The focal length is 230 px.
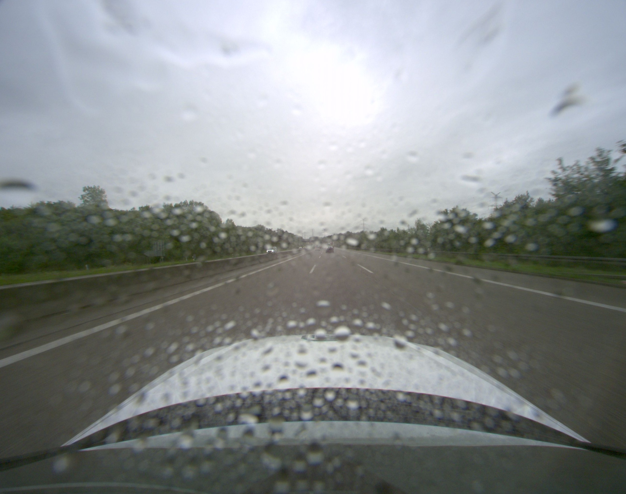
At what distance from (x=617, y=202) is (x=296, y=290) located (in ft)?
55.3

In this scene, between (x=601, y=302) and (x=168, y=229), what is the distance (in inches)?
2666

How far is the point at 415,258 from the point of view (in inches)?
961

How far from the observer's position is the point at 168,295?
7716 millimetres

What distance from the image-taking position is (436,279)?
32.9 feet

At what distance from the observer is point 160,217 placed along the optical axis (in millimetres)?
63959

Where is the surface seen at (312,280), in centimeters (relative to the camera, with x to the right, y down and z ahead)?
(-23, 156, 1043)

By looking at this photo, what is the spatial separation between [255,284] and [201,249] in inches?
2210

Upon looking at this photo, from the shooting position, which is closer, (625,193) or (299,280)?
(299,280)

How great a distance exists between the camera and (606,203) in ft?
42.9

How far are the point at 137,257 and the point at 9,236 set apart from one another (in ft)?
64.0

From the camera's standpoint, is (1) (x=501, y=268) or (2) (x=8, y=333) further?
(1) (x=501, y=268)

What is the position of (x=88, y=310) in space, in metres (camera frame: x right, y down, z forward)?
(-6.07, 1.70, 6.22)

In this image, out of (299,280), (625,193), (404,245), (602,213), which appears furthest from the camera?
(404,245)

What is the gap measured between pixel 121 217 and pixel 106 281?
64264 mm

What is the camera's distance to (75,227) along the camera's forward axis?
38821 mm

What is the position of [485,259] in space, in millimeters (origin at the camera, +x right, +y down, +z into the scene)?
(12731, 1062, 17718)

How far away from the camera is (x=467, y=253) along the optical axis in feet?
67.7

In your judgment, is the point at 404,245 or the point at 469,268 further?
the point at 404,245

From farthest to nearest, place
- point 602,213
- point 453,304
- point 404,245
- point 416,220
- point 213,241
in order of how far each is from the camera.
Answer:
point 213,241 → point 404,245 → point 416,220 → point 602,213 → point 453,304

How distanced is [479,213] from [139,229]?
62.8m

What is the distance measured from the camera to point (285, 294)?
759 centimetres

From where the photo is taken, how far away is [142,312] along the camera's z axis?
5.64 meters
